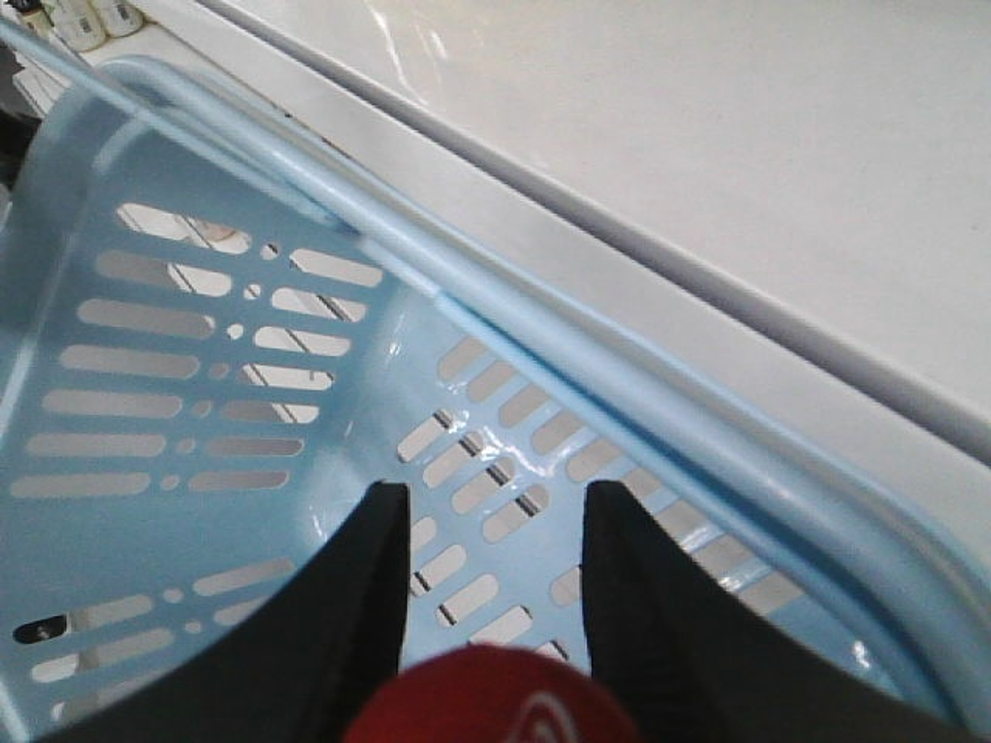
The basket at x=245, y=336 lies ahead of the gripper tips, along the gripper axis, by 0.180 m.
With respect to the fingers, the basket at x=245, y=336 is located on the left.
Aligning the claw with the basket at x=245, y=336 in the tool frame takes 0.096 m to the left and 0.032 m down.
